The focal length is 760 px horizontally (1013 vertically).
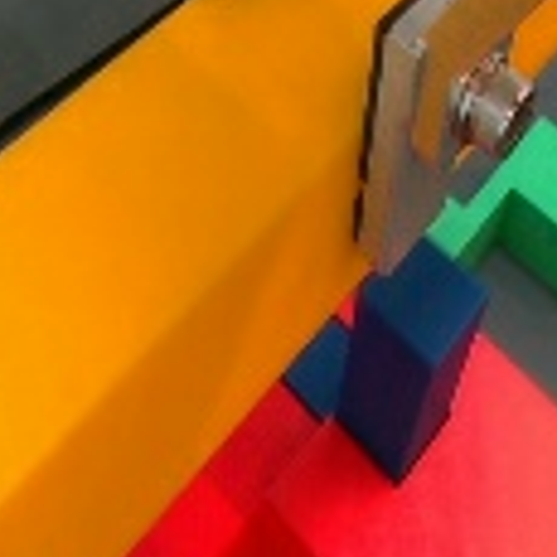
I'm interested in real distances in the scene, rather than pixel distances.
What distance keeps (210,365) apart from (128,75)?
38mm

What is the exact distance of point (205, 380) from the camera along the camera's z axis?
0.114 meters

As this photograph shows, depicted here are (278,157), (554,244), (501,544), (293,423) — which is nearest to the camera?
(278,157)

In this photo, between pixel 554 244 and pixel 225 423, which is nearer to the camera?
pixel 225 423

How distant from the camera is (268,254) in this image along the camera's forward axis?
11.5 centimetres

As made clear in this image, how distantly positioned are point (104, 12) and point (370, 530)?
11.10 inches

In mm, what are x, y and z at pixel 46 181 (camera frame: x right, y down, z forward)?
(-34, -11, 111)

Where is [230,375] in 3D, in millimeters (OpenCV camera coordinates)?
(-8, 11, 119)

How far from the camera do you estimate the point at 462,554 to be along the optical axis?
0.834ft

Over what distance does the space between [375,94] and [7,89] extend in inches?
13.07

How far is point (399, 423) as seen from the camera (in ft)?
0.809

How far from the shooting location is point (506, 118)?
104 mm

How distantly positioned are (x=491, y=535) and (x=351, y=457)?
0.051 m

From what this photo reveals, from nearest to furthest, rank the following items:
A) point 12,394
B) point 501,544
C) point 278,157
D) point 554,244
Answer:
point 12,394
point 278,157
point 501,544
point 554,244

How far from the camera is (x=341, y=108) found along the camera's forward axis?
12.3cm

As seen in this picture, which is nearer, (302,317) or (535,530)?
(302,317)

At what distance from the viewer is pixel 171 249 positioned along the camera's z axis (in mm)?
107

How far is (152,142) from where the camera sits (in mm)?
116

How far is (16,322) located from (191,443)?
3.2cm

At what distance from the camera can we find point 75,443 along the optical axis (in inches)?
3.72

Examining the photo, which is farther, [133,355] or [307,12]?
[307,12]

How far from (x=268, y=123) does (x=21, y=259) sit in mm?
41

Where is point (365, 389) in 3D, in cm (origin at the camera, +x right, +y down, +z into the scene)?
(2.9, 2.8, 25.3)
